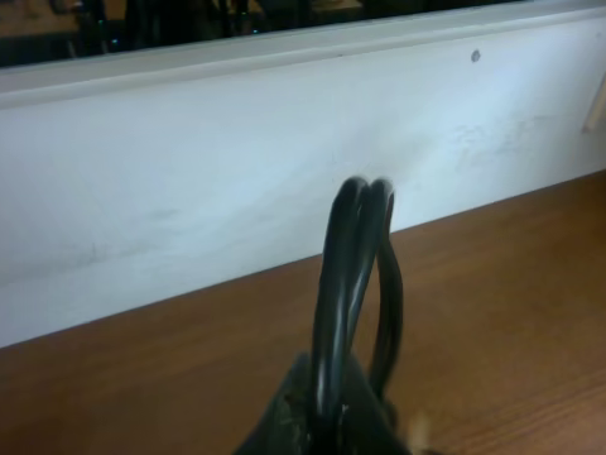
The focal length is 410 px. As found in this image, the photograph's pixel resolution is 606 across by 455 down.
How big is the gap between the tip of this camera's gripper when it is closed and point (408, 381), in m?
0.538

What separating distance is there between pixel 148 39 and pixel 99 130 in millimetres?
169

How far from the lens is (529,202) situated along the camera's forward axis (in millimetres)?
883

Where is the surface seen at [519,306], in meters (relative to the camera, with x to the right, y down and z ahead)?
(0.366, 0.133, 0.664)

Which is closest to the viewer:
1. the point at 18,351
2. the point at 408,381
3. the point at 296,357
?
the point at 408,381

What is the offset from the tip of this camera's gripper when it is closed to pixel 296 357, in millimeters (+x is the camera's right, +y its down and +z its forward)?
(-16, 162, 529)

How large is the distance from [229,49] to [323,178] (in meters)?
0.248

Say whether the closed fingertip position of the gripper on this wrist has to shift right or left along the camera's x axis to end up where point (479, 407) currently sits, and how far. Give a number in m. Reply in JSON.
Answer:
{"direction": "right", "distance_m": 0.234}

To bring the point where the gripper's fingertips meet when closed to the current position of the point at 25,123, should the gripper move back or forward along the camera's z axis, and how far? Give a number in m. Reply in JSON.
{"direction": "forward", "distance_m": 0.406}

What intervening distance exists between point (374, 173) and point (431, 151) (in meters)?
0.118

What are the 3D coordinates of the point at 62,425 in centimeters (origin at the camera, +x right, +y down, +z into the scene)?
(-32.1, 26.5, 56.9)

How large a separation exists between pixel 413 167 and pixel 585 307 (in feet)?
1.238

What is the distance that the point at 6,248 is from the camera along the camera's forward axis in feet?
1.908

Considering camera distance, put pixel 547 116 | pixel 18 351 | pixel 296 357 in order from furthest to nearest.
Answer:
pixel 547 116 → pixel 18 351 → pixel 296 357

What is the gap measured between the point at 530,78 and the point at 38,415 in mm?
950

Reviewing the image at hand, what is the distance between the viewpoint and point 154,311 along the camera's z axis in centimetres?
71.3

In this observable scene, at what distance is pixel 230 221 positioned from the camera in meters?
0.681

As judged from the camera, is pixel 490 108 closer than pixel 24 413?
No

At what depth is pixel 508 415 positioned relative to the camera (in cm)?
52.7

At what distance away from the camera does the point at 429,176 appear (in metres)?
0.774

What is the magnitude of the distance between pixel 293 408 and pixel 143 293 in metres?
0.696

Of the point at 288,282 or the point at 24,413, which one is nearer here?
the point at 24,413

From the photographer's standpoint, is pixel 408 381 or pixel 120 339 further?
pixel 120 339

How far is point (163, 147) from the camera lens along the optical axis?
57.2 cm

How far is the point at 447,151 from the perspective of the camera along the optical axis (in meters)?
0.752

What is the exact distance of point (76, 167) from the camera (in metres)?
0.549

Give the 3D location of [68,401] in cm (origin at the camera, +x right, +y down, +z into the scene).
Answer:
(-32.7, 24.4, 59.5)
